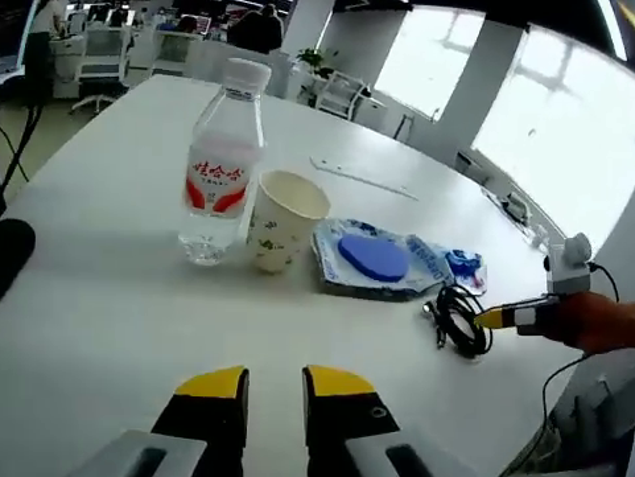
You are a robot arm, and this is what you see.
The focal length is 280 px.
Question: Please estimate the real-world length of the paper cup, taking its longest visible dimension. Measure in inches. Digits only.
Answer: 3.8

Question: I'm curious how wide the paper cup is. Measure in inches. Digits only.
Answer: 2.1

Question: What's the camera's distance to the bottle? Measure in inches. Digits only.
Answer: 6.9

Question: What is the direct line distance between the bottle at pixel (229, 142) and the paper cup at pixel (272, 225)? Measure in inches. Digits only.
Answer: 3.2

